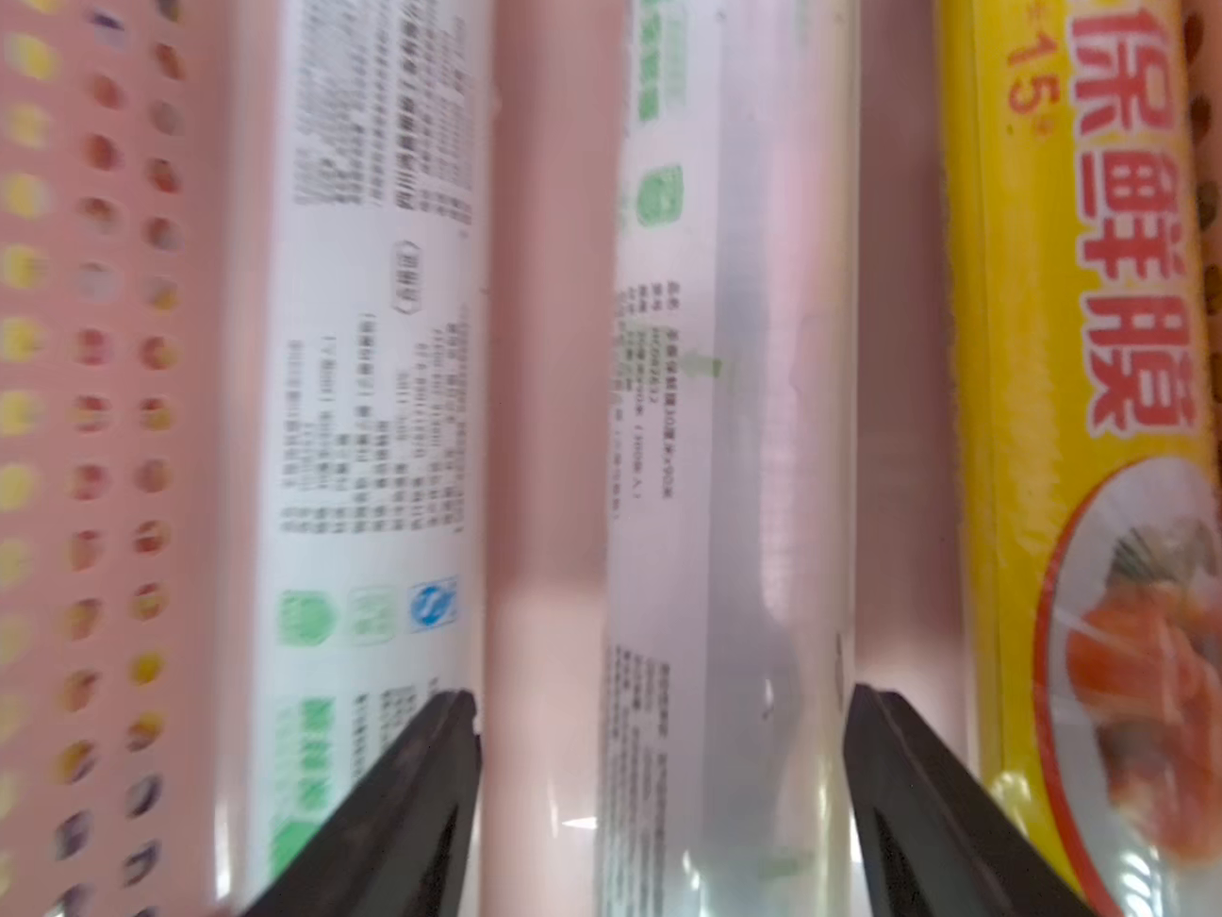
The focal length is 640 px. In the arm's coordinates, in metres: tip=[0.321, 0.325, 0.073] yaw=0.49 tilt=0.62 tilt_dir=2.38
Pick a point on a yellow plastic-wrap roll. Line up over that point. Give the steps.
Yellow plastic-wrap roll: pixel (1098, 563)
Spot straight below the gripper: (669, 722)
Error right in the picture ≈ 0.067 m
Error up in the picture ≈ 0.024 m
Picture right, in the arm's axes = (cos(yaw), sin(yaw)) = (cos(0.49), sin(0.49)) = (0.882, 0.471)
Picture up, in the arm's axes = (-sin(yaw), cos(yaw)) = (-0.471, 0.882)
Move = error right × picture right + error up × picture up = 0.067 × (0.882, 0.471) + 0.024 × (-0.471, 0.882) = (0.048, 0.053) m
Target = tip + move = (0.321, 0.325) + (0.048, 0.053) = (0.369, 0.378) m
Length of the move = √(0.048² + 0.053²) = 0.072 m
Already lined up (within 0.02 m)? 0.072 ≥ 0.02, so no
